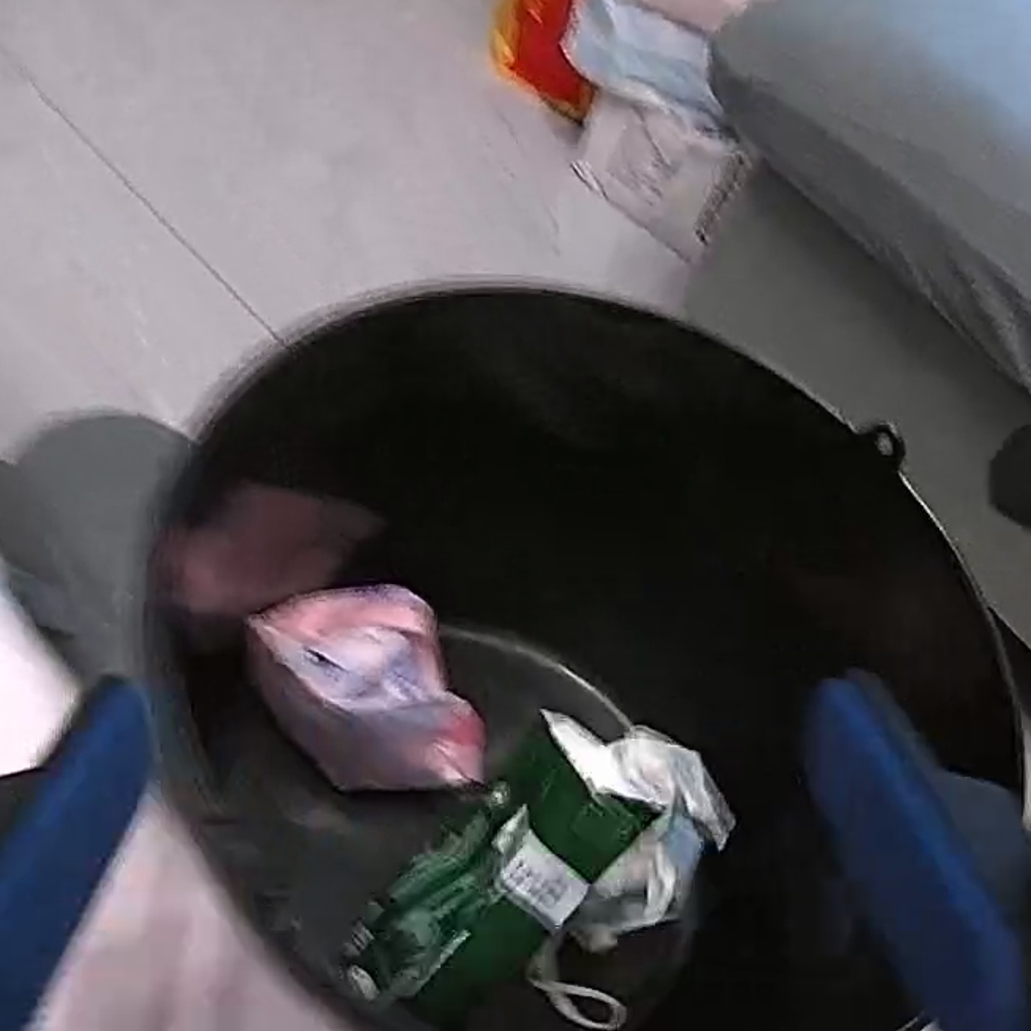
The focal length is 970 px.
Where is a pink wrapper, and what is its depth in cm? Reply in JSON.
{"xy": [344, 665], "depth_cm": 31.1}
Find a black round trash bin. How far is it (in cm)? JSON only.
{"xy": [635, 529], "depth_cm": 32.7}
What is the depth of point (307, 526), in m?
0.296
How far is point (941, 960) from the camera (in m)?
0.070
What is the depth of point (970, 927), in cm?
6.6
